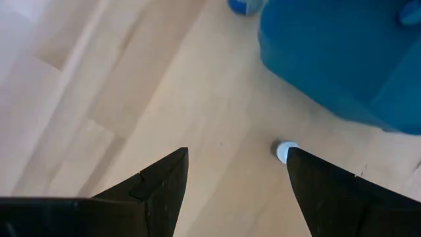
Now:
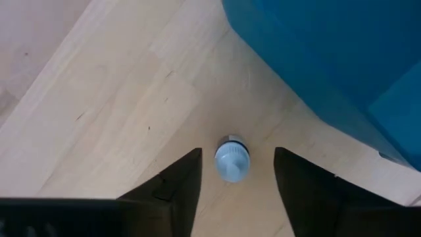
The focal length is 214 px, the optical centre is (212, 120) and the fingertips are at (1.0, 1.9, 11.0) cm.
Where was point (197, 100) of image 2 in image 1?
[251, 119]
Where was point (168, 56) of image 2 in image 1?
[227, 93]
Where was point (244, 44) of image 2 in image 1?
[276, 77]
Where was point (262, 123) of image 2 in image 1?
[297, 127]
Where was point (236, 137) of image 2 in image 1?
[284, 138]
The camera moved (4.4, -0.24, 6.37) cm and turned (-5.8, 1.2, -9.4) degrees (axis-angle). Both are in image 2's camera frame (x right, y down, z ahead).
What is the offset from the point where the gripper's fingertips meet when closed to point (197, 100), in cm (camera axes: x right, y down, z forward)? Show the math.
In image 1: (251, 119)
Lens distortion: small
Without the rotation = (251, 119) rotated by (5.8, -1.2, 9.4) degrees = (248, 103)
Shift in x = 248 - 197 = 51 px
Pixels from centre = 248 - 212 = 36 px
Depth = (focal length * move right - pixels from centre * move ahead) / shift = (214 * 4.4 - 36 * 6.37) / 51 = (941.6 - 229.32) / 51 = 712.28 / 51 = 14.0 cm
Right of the camera = (x - centre x) * depth / focal length = (197 - 212) * 14.0 / 214 = -1.0 cm
Down from the camera = (y - centre y) * depth / focal length = (100 - 120) * 14.0 / 214 = -1.3 cm
Offset = (right, down, depth) - fingertips = (-1.0, -1.3, 14.0) - (1.0, 1.9, 11.0) = (-2.0, -3.2, 3.0) cm
Is that point where the fingertips would close? no
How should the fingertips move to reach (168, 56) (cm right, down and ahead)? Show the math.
In image 1: (227, 93)
Lens distortion: small
Without the rotation = (227, 93) rotated by (5.8, -1.2, 9.4) degrees = (229, 73)
Shift in x = 229 - 168 = 61 px
Pixels from centre = 229 - 212 = 17 px
Depth = (focal length * move right - pixels from centre * move ahead) / shift = (214 * 4.4 - 17 * 6.37) / 61 = (941.6 - 108.29) / 61 = 833.31 / 61 = 13.7 cm
Right of the camera = (x - centre x) * depth / focal length = (168 - 212) * 13.7 / 214 = -2.8 cm
Down from the camera = (y - centre y) * depth / focal length = (56 - 120) * 13.7 / 214 = -4.1 cm
Offset = (right, down, depth) - fingertips = (-2.8, -4.1, 13.7) - (1.0, 1.9, 11.0) = (-3.8, -6.0, 2.7) cm
Is that point where the fingertips would close? no
